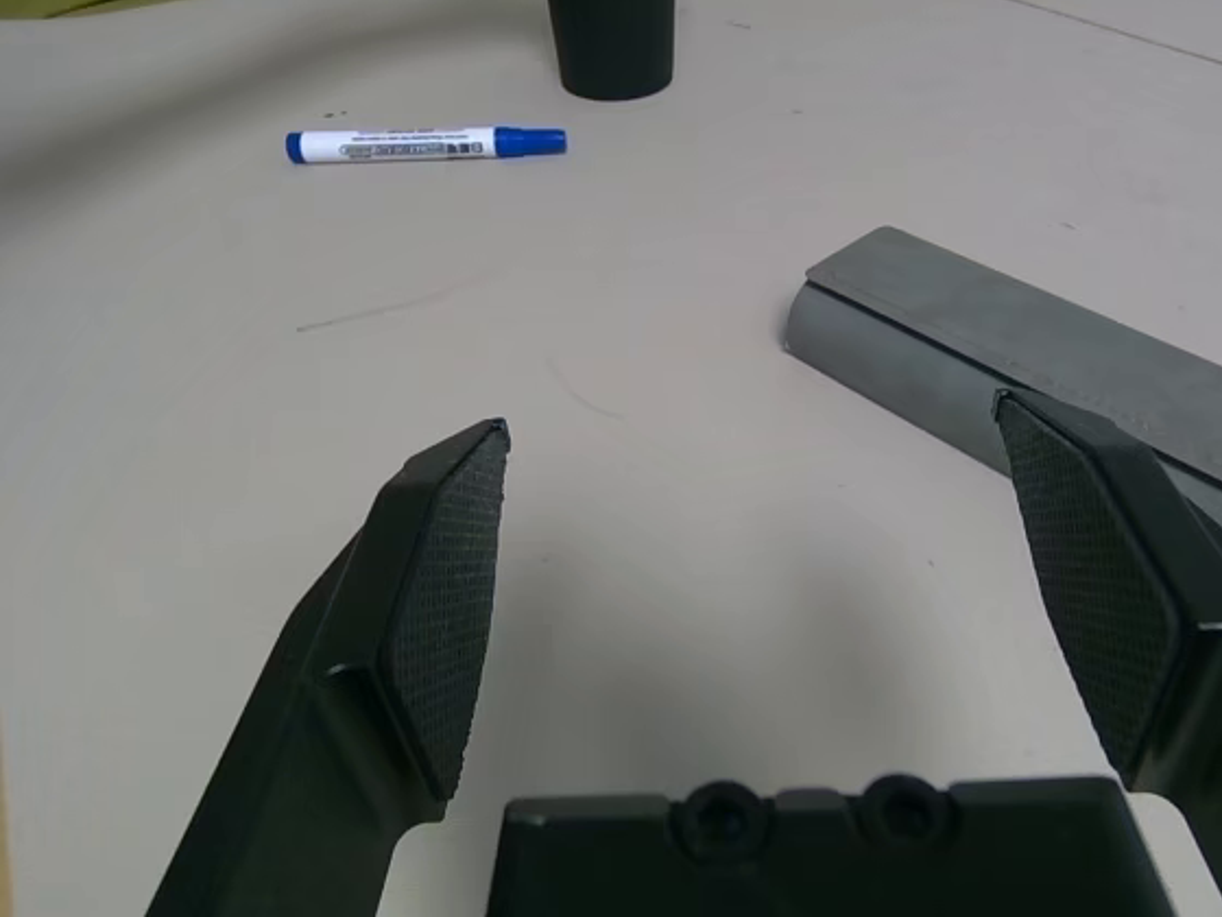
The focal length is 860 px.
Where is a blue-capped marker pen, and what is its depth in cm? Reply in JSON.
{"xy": [428, 143], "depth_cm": 36.7}
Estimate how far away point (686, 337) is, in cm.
28.8
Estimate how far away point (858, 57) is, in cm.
46.5
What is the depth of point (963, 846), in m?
0.06
